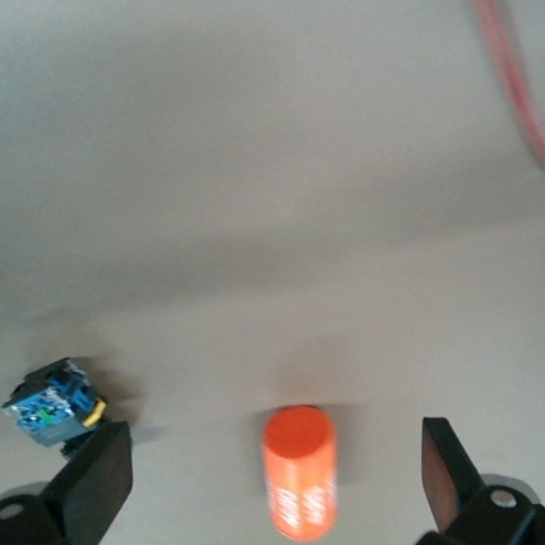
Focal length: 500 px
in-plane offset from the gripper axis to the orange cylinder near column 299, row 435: 0.3 cm to the right; 7.4 cm down.
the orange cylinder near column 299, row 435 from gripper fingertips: 16.4 cm.
